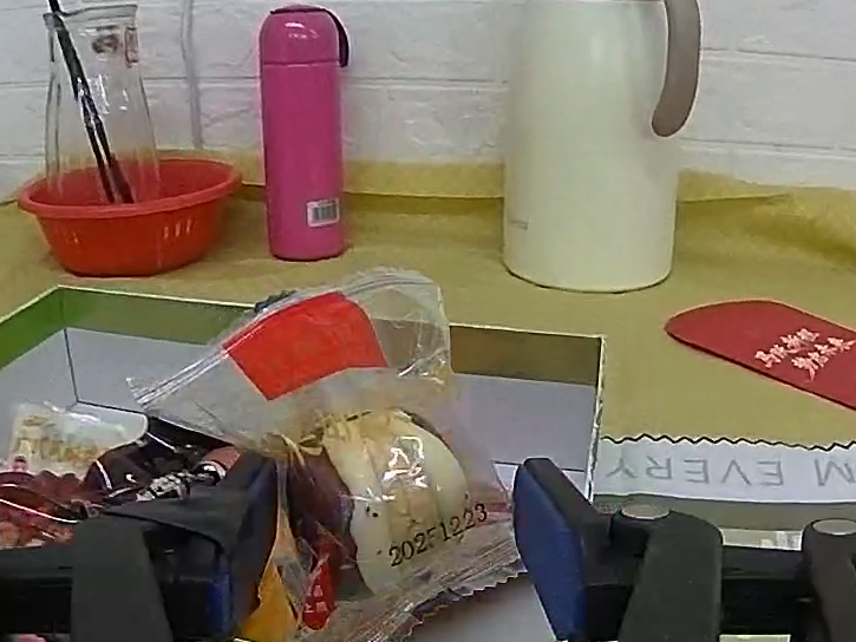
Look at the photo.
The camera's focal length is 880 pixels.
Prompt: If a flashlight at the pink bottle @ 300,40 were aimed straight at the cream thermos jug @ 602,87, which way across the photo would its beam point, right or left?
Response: right

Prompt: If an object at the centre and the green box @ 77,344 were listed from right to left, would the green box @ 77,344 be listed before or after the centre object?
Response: after

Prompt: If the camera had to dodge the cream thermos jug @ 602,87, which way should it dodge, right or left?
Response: left

